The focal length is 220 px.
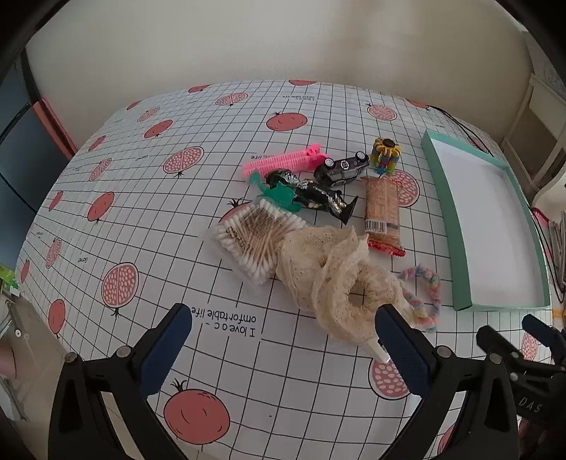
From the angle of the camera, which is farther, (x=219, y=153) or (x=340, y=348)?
(x=219, y=153)

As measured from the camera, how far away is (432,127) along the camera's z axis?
32.6cm

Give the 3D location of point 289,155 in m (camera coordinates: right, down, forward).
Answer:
(0.008, -0.109, 0.254)

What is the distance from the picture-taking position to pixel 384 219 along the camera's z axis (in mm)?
200

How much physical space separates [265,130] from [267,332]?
30.0 centimetres

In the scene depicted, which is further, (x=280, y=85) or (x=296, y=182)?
(x=280, y=85)

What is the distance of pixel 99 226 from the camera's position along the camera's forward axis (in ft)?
0.85

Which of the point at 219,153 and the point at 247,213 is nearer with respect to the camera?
the point at 247,213

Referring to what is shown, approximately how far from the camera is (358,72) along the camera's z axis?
404mm

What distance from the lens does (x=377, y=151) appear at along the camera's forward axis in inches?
9.48

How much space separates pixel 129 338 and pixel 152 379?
0.18m

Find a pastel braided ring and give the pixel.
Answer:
(426, 301)

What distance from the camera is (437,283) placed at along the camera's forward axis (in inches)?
6.86

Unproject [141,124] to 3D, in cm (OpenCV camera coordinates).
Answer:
(-35.9, -30.5, 40.6)

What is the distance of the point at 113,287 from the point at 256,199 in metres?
0.21

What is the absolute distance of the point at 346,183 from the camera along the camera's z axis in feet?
0.83

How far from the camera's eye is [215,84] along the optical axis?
45.9 cm

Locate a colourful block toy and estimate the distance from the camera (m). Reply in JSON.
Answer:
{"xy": [384, 150], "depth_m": 0.232}

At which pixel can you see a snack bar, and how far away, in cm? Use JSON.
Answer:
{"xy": [382, 212], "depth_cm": 20.4}

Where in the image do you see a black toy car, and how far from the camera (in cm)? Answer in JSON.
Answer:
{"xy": [341, 168], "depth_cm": 23.2}

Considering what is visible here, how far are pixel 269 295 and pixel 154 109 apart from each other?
1.954 feet

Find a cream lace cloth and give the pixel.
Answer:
(332, 280)

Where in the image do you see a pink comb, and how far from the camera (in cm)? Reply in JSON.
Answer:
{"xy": [283, 161], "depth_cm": 24.9}
